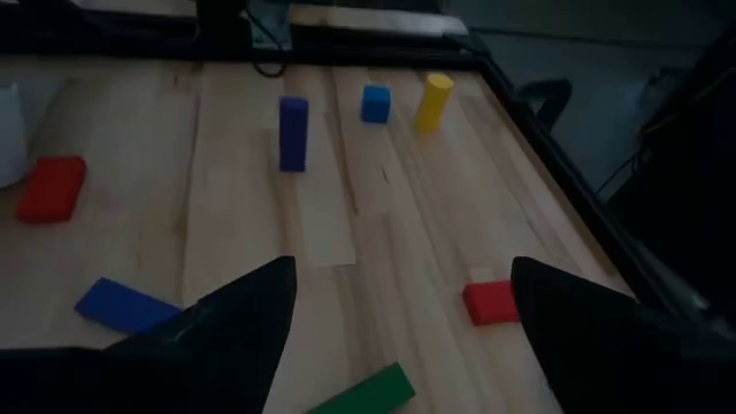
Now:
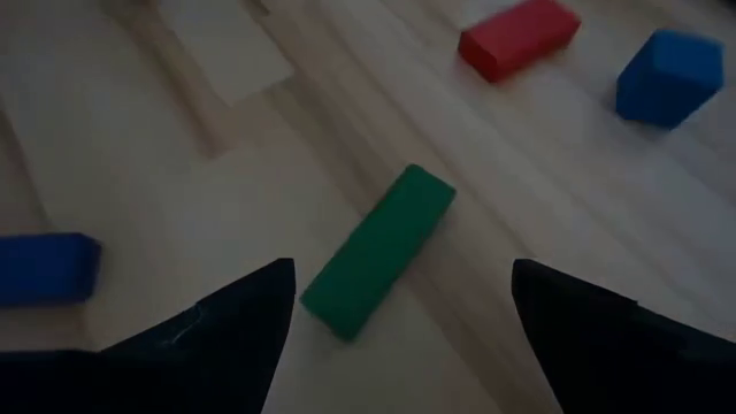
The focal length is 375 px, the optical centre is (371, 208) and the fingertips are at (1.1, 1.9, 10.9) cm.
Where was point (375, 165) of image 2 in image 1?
[377, 351]
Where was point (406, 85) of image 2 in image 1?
[419, 303]
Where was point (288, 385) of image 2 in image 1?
out of view
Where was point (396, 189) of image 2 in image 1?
[380, 376]
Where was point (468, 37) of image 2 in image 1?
[469, 290]
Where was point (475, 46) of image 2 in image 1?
[471, 298]
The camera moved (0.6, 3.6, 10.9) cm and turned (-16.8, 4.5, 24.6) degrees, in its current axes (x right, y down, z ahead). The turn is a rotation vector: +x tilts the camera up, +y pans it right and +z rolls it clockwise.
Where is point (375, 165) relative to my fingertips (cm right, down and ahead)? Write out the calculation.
Match in image 1: (377, 351)
Lens distortion: small
With the camera's turn undone = (377, 351) rotated by (16.8, -4.5, -24.6) degrees = (382, 229)
Shift in y = 229 - 165 = 64 px
Pixels from centre = 229 - 208 = 21 px
Depth = (focal length * move down - pixels from centre * move ahead) / shift = (375 * 3.6 - 21 * 10.9) / 64 = (1350 - 228.9) / 64 = 1121.1 / 64 = 17.5 cm
Right of the camera = (x - centre x) * depth / focal length = (375 - 371) * 17.5 / 375 = 0.2 cm
Down from the camera = (y - centre y) * depth / focal length = (165 - 208) * 17.5 / 375 = -2.0 cm
From the fingertips = (right, down, depth) - fingertips = (0.2, -2.0, 17.5) - (1.1, 1.9, 10.9) = (-0.9, -3.9, 6.6) cm
Between the fingers? no
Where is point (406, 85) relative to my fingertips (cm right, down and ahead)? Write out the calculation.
Match in image 1: (419, 303)
Lens distortion: small
With the camera's turn undone = (419, 303) rotated by (16.8, -4.5, -24.6) degrees = (400, 173)
Shift in y = 173 - 85 = 88 px
Pixels from centre = 173 - 208 = -35 px
Depth = (focal length * move down - pixels from centre * move ahead) / shift = (375 * 3.6 - (-35) * 10.9) / 88 = (1350 - (-381.5)) / 88 = 1731.5 / 88 = 19.7 cm
Right of the camera = (x - centre x) * depth / focal length = (406 - 371) * 19.7 / 375 = 1.8 cm
Down from the camera = (y - centre y) * depth / focal length = (85 - 208) * 19.7 / 375 = -6.5 cm
From the fingertips = (right, down, depth) - fingertips = (1.8, -6.5, 19.7) - (1.1, 1.9, 10.9) = (0.7, -8.4, 8.8) cm
Between the fingers? no
